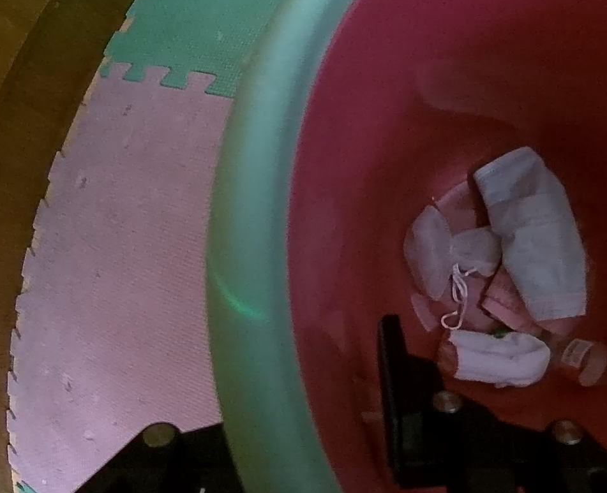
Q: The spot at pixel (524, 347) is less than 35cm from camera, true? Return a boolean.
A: true
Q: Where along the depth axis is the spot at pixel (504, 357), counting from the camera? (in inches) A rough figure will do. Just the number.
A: 7
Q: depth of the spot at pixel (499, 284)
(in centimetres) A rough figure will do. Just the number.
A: 19
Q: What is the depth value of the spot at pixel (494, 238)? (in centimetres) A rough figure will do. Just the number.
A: 19
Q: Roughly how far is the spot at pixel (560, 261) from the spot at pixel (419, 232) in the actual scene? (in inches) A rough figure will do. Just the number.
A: 3
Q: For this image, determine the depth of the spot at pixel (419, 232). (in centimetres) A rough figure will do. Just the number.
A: 20
